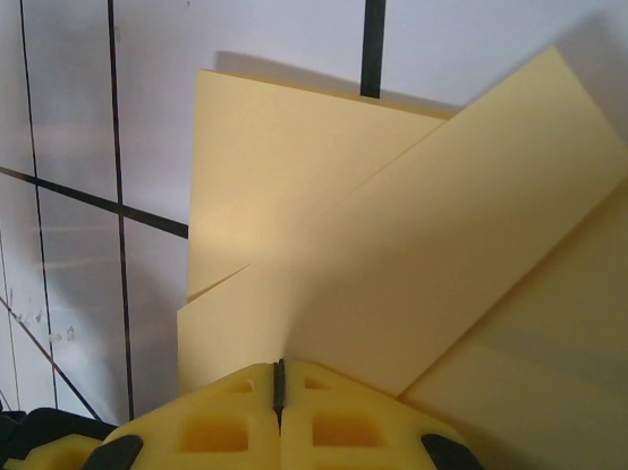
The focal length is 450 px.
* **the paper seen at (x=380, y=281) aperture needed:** 1.1 inches
